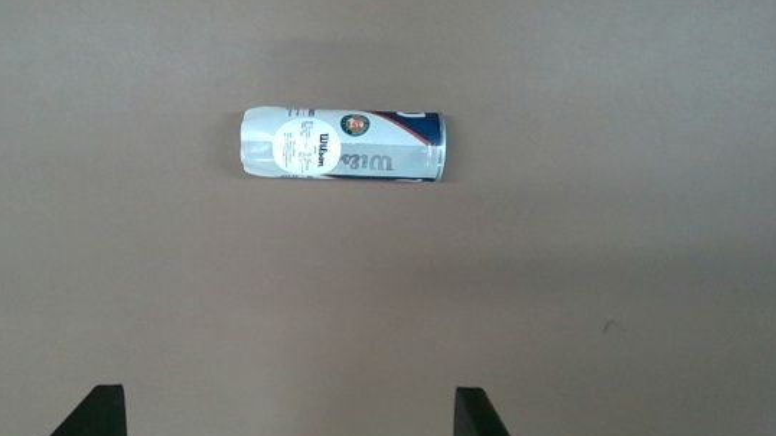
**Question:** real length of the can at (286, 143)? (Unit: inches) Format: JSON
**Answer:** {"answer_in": 8.2}

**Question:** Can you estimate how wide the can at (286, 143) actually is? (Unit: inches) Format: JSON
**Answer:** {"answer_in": 2.8}

